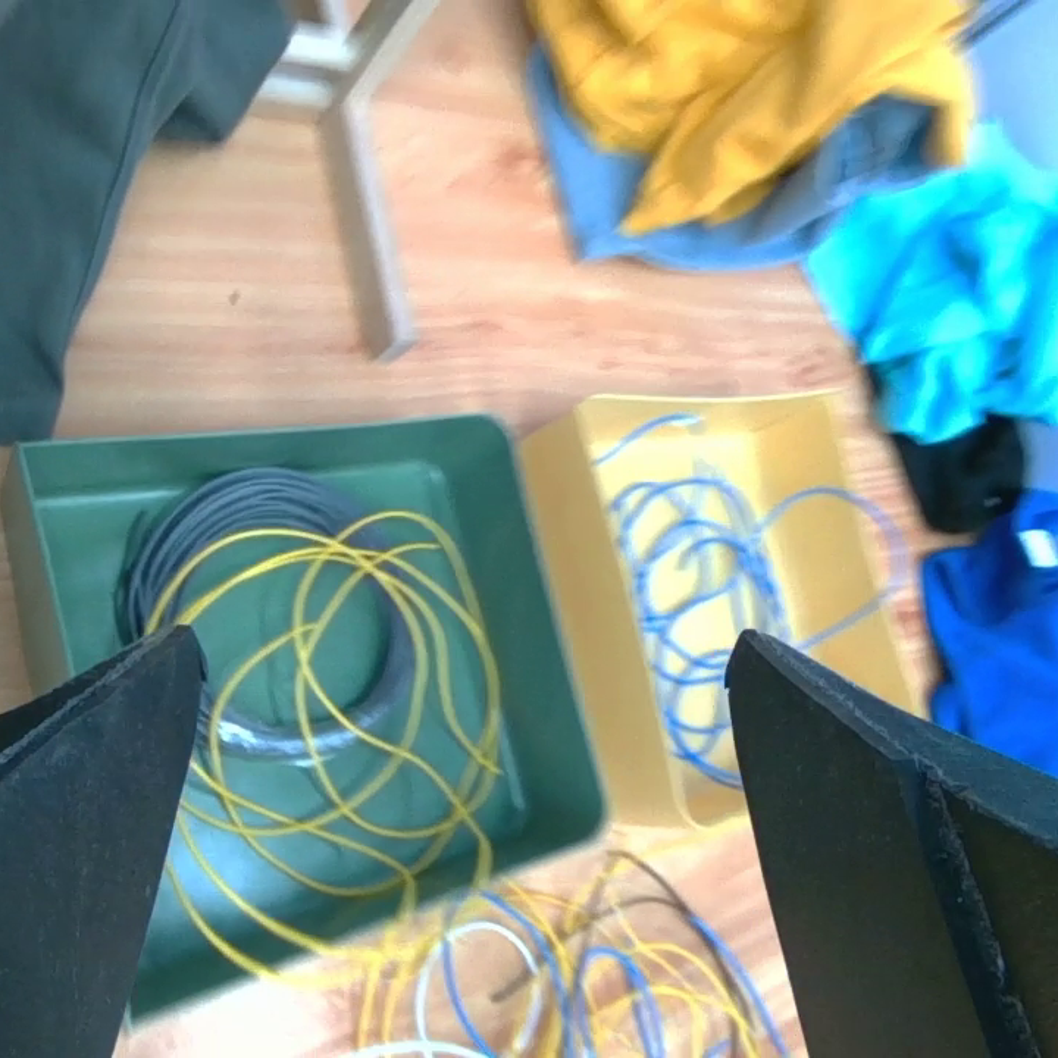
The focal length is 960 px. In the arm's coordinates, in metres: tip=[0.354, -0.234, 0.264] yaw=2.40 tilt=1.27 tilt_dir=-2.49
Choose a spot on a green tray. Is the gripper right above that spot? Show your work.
Green tray: pixel (426, 465)
Where the gripper would land: (132, 787)
Gap right in the picture ≈ 0.113 m
Gap up in the picture ≈ 0.152 m
Picture right, in the arm's axes = (cos(yaw), sin(yaw)) = (cos(2.40), sin(2.40)) = (-0.737, 0.675)
Picture up, in the arm's axes = (-sin(yaw), cos(yaw)) = (-0.675, -0.737)
Move = gap right · picture right + gap up · picture up = 0.113 · (-0.737, 0.675) + 0.152 · (-0.675, -0.737) = (-0.186, -0.036) m
New position = tip + move = (0.354, -0.234) + (-0.186, -0.036) = (0.168, -0.270) m
Length of the move = √((-0.186)² + (-0.036)²) = 0.189 m
Lined up (within 0.02 m)? 0.189 ≥ 0.02, so no
